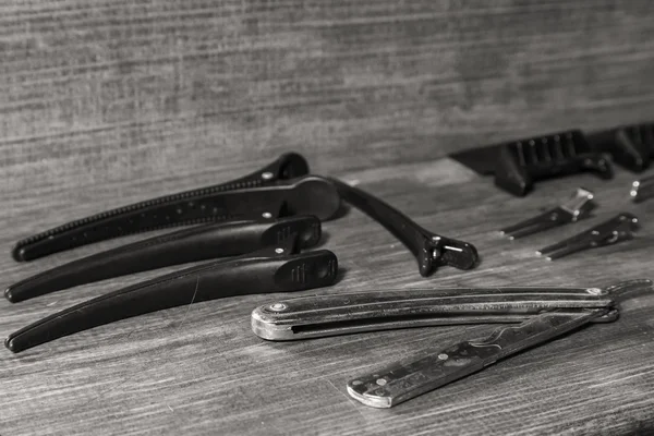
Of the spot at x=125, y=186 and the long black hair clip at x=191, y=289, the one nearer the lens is the long black hair clip at x=191, y=289.
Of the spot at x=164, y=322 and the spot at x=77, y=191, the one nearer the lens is the spot at x=164, y=322.
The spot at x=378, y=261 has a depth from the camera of 51.4 cm.
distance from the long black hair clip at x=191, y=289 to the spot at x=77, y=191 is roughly 9.4 cm
